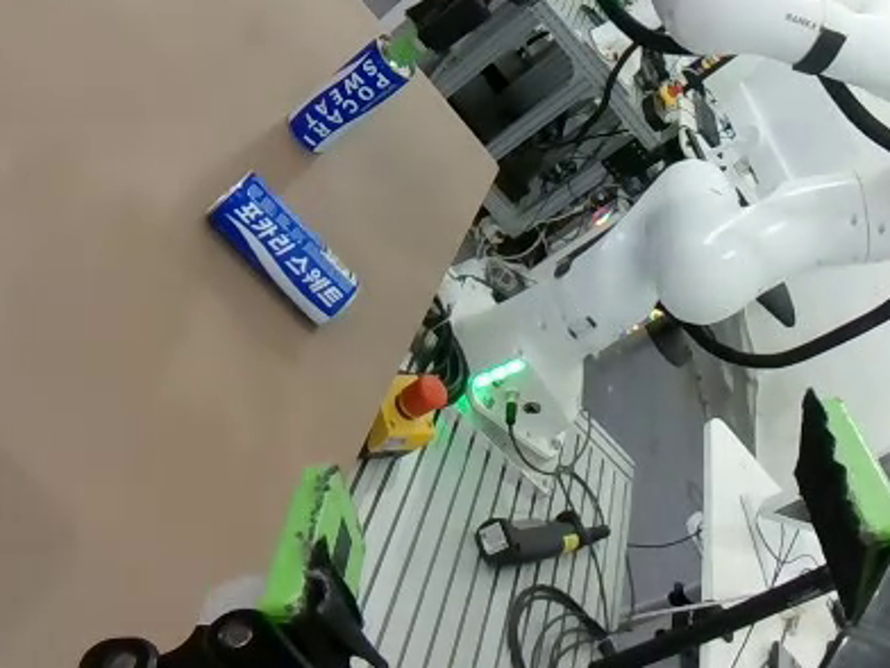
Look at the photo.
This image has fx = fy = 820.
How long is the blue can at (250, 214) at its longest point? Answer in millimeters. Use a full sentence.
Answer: End to end, the blue can at (250, 214) spans about 133 mm.
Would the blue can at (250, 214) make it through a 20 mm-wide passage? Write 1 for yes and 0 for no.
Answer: 0
